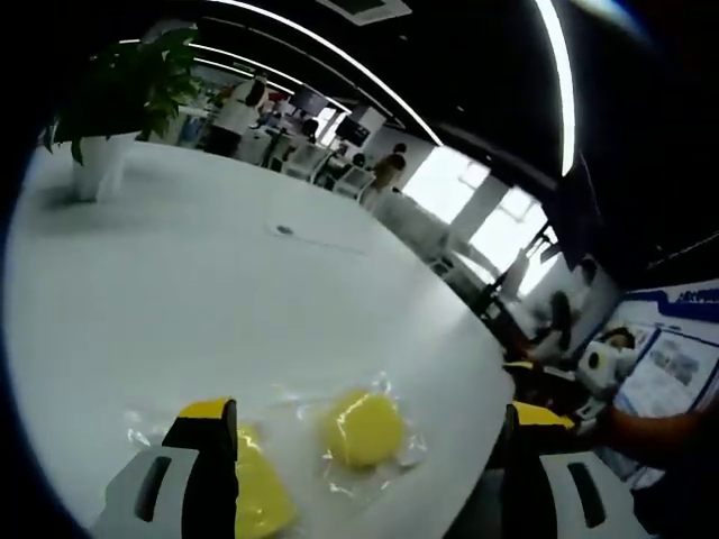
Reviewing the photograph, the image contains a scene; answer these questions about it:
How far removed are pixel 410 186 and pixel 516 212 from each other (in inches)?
98.62

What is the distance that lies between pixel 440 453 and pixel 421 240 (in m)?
1.114

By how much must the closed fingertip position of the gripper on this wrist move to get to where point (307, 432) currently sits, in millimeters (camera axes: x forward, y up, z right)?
(71, -85, -59)

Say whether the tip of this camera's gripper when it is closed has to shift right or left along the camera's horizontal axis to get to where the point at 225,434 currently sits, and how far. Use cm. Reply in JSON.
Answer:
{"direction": "left", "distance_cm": 5.5}

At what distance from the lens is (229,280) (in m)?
0.287

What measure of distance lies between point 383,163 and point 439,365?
3.418 meters

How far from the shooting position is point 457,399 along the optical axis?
378mm

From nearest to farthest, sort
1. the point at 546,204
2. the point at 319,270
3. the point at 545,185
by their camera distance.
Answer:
the point at 319,270
the point at 546,204
the point at 545,185

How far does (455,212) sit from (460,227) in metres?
0.343

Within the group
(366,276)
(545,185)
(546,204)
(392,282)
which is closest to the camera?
(366,276)

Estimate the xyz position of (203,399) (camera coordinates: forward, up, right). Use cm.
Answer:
(15.6, -9.4, -14.8)

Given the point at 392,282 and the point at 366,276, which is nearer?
the point at 366,276

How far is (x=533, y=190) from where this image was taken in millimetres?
3563

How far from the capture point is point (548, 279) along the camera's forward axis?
3.309 m

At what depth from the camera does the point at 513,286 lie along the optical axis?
39.73 inches

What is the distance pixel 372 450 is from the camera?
0.178 m

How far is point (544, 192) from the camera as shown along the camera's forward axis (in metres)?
3.203

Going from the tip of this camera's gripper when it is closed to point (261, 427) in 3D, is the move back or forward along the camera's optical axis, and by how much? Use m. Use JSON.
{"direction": "forward", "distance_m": 0.048}

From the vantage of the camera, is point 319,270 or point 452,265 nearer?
point 319,270

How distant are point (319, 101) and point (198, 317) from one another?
11.391 ft

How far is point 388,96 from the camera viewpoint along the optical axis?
3824 millimetres

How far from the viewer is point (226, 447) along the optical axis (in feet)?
0.207

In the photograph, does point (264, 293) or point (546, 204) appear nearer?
point (264, 293)

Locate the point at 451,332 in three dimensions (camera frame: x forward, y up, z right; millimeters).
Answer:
(593, -106, 207)

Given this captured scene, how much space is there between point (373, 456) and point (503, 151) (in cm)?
464.0

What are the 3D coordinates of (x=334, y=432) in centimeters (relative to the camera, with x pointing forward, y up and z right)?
(18.3, -12.5, -3.3)

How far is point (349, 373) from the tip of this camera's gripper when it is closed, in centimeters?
17.9
